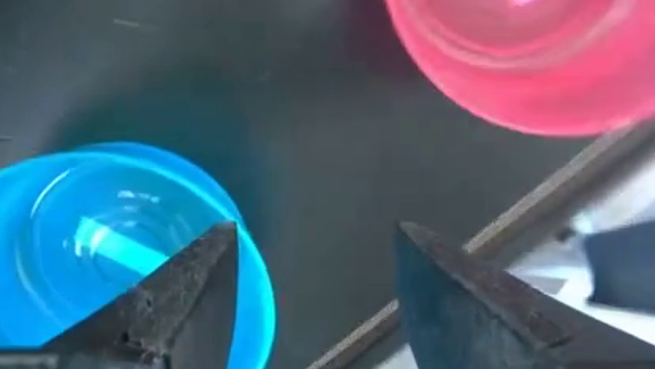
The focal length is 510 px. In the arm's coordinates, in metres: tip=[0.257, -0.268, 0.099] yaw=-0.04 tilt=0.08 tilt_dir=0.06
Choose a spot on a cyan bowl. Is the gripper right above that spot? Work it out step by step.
Cyan bowl: pixel (76, 258)
Spot straight below the gripper: (276, 119)
Offset right in the image: about -0.087 m
Offset up in the image: about -0.062 m
Image right, in the arm's axes = (cos(yaw), sin(yaw)) = (cos(-0.04), sin(-0.04)) = (0.999, -0.040)
Image up, in the arm's axes = (-sin(yaw), cos(yaw)) = (0.040, 0.999)
Move = offset right * image right + offset up * image up = -0.087 * (0.999, -0.040) + (-0.062) * (0.040, 0.999) = (-0.089, -0.058) m
Goal = tip + move = (0.257, -0.268) + (-0.089, -0.058) = (0.168, -0.326) m
Distance to move = sqrt((-0.089)^2 + (-0.058)^2) = 0.106 m
Lined up (within 0.02 m)? 0.106 >= 0.02, so no
